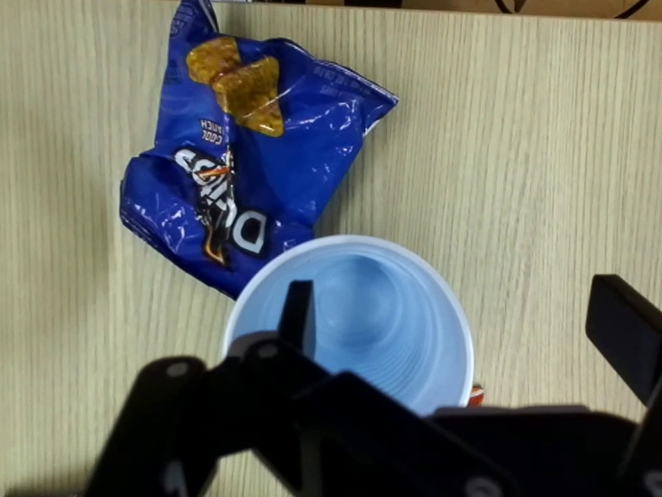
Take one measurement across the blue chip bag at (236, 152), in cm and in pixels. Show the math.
True span: about 12.7 cm
Endpoints: (178, 265), (293, 43)
Span in pixels = sqrt((293 - 178)^2 + (265 - 43)^2) = 250 px
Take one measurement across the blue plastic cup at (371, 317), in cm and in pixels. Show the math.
True span: about 8.7 cm
Endpoints: (250, 282), (472, 348)
Span in pixels = sqrt((472 - 250)^2 + (348 - 282)^2) = 232 px
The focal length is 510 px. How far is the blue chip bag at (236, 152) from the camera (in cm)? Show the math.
Depth = focal length * true span / span in pixels = 510 * 12.7 / 250 = 25.9 cm
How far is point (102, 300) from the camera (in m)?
0.306
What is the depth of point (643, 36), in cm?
29.5
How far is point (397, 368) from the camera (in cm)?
25.7
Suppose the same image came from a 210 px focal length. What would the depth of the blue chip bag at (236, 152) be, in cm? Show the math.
Depth = focal length * true span / span in pixels = 210 * 12.7 / 250 = 10.7 cm
